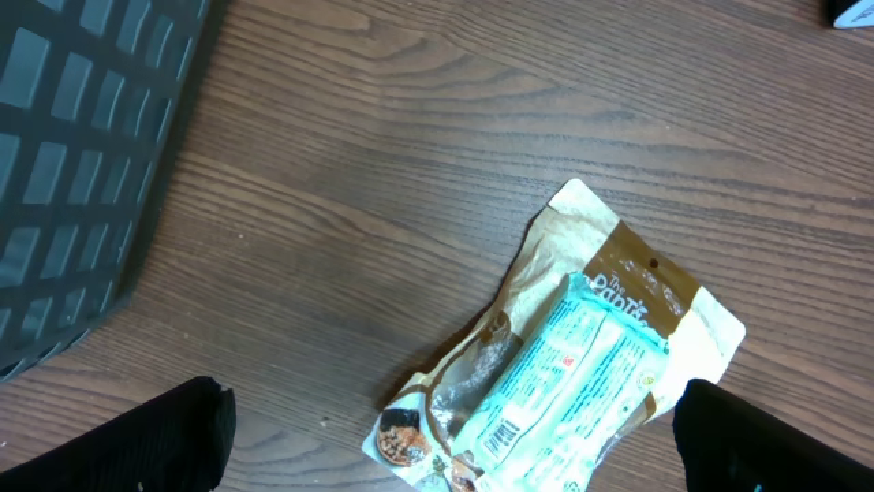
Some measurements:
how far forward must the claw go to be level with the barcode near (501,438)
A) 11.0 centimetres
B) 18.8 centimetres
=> A) 11.0 centimetres
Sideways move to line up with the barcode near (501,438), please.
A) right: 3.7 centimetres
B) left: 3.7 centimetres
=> A) right: 3.7 centimetres
